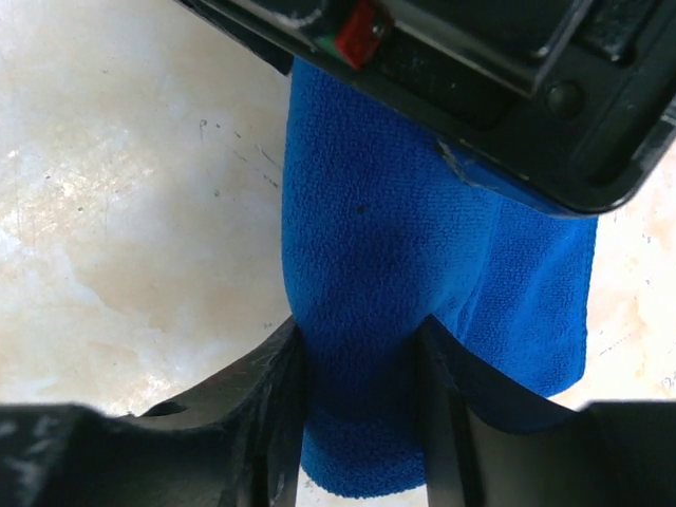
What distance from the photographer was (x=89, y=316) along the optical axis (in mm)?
143

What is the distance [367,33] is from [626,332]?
228 mm

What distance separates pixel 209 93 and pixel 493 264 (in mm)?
109

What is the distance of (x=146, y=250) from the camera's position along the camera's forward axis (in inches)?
5.64

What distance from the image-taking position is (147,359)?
0.496 feet

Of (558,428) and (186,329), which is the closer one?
(558,428)

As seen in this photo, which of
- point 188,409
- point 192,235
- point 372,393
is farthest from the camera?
point 192,235

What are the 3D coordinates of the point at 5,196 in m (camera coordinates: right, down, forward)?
(-0.089, -0.015, 0.130)

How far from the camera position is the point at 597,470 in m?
0.04

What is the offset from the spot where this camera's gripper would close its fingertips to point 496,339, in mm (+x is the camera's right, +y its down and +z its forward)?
(50, 11, 17)

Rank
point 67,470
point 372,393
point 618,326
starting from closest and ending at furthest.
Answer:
point 67,470
point 372,393
point 618,326

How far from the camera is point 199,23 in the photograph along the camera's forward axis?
133 millimetres

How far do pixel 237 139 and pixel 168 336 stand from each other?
0.217ft

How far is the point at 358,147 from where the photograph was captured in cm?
10.7

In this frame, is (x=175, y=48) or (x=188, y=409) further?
(x=175, y=48)

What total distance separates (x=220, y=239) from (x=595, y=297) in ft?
0.55

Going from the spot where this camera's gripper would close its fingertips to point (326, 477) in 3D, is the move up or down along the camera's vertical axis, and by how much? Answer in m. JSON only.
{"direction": "down", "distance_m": 0.040}

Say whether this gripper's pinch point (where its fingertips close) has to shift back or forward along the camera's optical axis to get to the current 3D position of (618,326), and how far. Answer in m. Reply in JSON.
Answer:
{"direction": "forward", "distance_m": 0.062}

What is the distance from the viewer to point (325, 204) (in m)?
0.11

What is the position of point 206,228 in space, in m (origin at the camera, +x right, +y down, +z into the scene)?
(-0.041, -0.008, 0.146)

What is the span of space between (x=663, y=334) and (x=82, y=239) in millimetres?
262

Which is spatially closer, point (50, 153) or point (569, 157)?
point (569, 157)

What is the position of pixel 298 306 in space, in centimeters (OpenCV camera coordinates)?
(-1.0, 1.4, 12.2)

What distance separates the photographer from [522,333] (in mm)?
170

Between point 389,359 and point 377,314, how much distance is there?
0.045 feet

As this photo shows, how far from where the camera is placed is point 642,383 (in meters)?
0.23

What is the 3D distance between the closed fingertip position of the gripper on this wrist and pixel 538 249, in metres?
0.07
